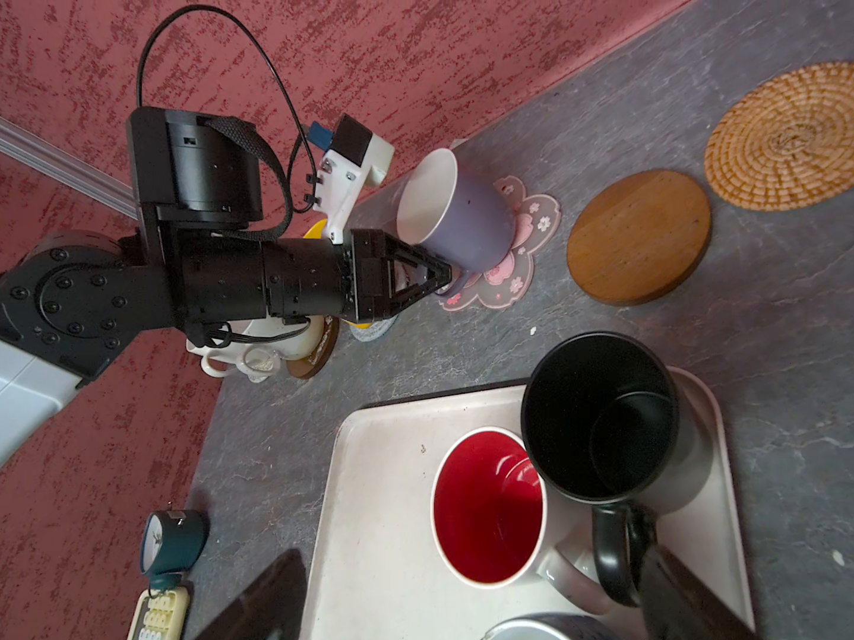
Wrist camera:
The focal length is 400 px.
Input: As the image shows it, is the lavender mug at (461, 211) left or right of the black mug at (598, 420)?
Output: left
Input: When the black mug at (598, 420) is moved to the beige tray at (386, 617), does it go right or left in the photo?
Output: left
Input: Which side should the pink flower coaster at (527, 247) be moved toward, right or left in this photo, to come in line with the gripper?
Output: left
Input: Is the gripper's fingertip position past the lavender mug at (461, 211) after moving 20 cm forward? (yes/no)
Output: No.
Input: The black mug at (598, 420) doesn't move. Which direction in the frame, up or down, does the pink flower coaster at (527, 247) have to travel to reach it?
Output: down
